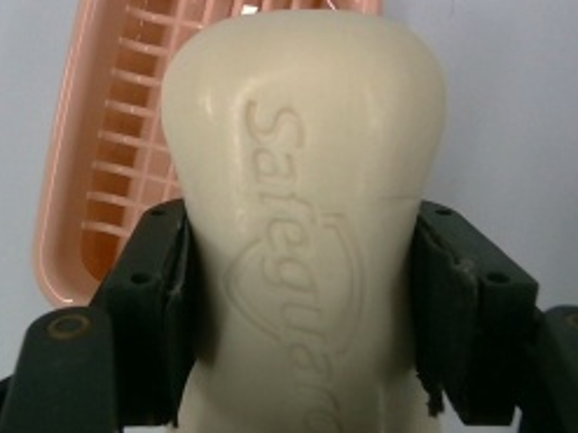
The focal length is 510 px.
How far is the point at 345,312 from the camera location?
78mm

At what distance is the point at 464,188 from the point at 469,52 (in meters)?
0.042

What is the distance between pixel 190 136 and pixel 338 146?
0.023 m

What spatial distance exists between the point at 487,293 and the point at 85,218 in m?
0.125

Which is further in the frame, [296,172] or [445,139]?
[445,139]

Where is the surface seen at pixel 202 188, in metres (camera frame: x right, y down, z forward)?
(-0.014, -0.004, 0.079)

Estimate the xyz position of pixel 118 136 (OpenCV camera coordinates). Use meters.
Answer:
(-0.054, -0.025, 0.157)

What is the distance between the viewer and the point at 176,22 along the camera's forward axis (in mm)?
154

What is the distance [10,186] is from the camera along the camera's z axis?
0.595 ft

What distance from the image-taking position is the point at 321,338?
78 mm

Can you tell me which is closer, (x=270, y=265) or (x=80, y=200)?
(x=270, y=265)

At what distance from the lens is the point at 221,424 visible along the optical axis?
0.274 ft

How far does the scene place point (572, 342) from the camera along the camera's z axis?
66mm

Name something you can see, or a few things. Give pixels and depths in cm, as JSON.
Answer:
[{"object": "pink slatted soap dish", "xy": [99, 141], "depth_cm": 15.4}, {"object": "cream soap bar", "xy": [310, 211], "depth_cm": 7.5}]

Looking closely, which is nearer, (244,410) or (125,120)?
(244,410)

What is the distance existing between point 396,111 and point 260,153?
21mm

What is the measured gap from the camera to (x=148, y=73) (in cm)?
15.9

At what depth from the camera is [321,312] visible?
7.7cm
